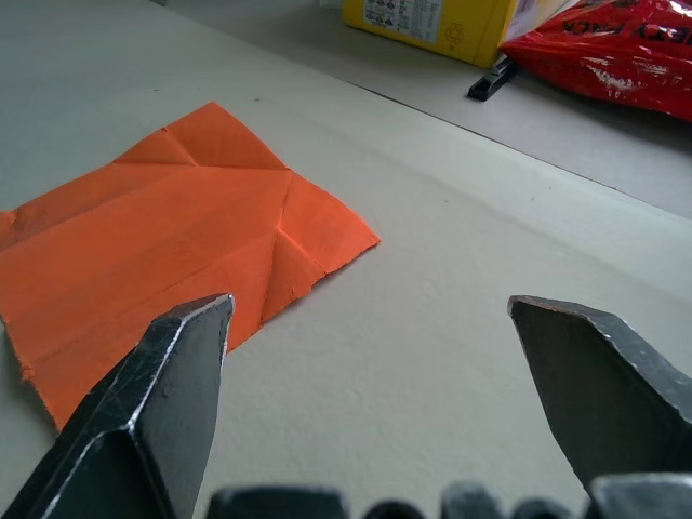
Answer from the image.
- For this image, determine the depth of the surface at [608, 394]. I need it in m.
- 0.070 meters.
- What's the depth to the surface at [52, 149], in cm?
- 24.1 centimeters.
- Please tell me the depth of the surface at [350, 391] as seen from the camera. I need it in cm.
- 14.4 centimeters.
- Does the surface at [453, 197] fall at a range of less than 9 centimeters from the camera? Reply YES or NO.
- NO.
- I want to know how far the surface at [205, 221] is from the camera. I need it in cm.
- 19.9 centimeters.
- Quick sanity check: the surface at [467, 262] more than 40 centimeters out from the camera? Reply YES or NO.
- NO.
